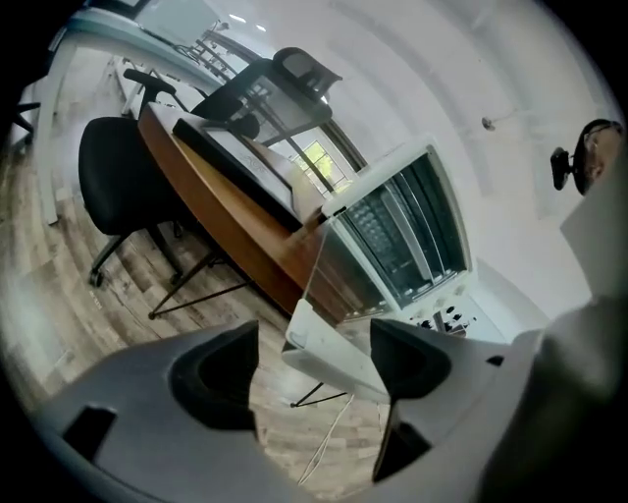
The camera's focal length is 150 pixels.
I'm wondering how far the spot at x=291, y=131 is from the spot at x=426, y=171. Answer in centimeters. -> About 50.3 centimeters
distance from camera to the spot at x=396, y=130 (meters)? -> About 3.069 meters
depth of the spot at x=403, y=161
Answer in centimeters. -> About 20.9 centimeters
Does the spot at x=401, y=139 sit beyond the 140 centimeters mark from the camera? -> Yes
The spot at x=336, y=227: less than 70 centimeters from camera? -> Yes
